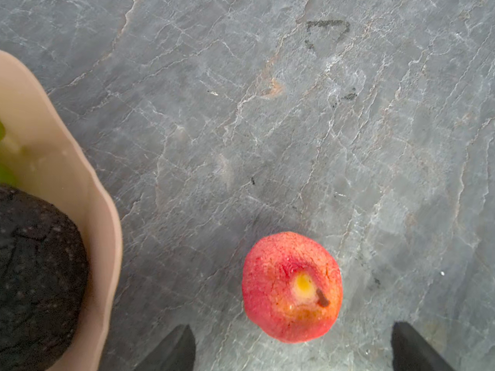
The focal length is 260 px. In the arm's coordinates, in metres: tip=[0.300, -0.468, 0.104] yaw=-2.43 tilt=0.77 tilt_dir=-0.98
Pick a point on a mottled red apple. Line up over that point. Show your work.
Mottled red apple: at (292, 279)
Going straight down, the gripper lands at: (275, 326)
Offset right in the image ≈ 0.009 m
Offset up in the image ≈ 0.021 m
Image right, in the arm's axes = (cos(yaw), sin(yaw)) = (cos(-2.43), sin(-2.43)) = (-0.757, -0.653)
Image up, in the arm's axes = (-sin(yaw), cos(yaw)) = (0.653, -0.757)
Move = offset right * image right + offset up * image up = 0.009 * (-0.757, -0.653) + 0.021 * (0.653, -0.757) = (0.007, -0.022) m
Goal = tip + move = (0.300, -0.468) + (0.007, -0.022) = (0.307, -0.490) m
Length of the move = sqrt(0.007^2 + (-0.022)^2) = 0.023 m
Lined up to begin with (within 0.02 m)? 0.023 >= 0.02, so no
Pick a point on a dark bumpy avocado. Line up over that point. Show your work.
Dark bumpy avocado: at (0, 253)
Going straight down, the gripper lands at: (275, 326)
Offset right in the image ≈ -0.105 m
Offset up in the image ≈ 0.030 m
Image right, in the arm's axes = (cos(yaw), sin(yaw)) = (cos(-2.43), sin(-2.43)) = (-0.757, -0.653)
Image up, in the arm's axes = (-sin(yaw), cos(yaw)) = (0.653, -0.757)
Move = offset right * image right + offset up * image up = -0.105 * (-0.757, -0.653) + 0.030 * (0.653, -0.757) = (0.099, 0.046) m
Goal = tip + move = (0.300, -0.468) + (0.099, 0.046) = (0.399, -0.422) m
Length of the move = sqrt(0.099^2 + 0.046^2) = 0.109 m
Lined up to begin with (within 0.02 m)? 0.109 >= 0.02, so no
